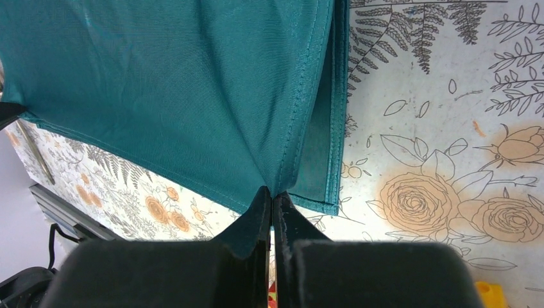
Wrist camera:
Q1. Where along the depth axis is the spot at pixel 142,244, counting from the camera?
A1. 3.3 cm

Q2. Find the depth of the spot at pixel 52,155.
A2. 46.1 cm

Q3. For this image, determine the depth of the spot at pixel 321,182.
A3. 18.3 cm

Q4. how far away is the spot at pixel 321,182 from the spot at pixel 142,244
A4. 15.7 cm

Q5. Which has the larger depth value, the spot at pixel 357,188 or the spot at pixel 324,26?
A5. The spot at pixel 357,188

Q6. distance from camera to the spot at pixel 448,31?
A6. 11.5 cm

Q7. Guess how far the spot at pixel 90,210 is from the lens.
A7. 47.8 cm

